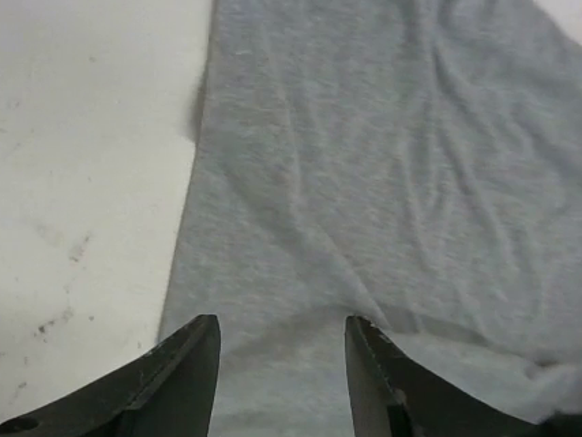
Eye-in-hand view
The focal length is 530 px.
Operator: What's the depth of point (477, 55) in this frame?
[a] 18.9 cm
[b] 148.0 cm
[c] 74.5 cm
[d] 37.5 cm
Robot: d
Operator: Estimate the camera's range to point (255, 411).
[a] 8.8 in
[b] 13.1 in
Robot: b
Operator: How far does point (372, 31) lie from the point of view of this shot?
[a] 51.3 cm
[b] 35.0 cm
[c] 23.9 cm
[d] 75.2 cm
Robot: b
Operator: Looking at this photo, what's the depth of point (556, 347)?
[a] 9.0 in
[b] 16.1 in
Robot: b
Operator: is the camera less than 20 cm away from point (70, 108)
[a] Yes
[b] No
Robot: b
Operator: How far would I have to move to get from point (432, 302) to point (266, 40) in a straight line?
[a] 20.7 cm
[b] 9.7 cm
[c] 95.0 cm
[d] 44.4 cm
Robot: a
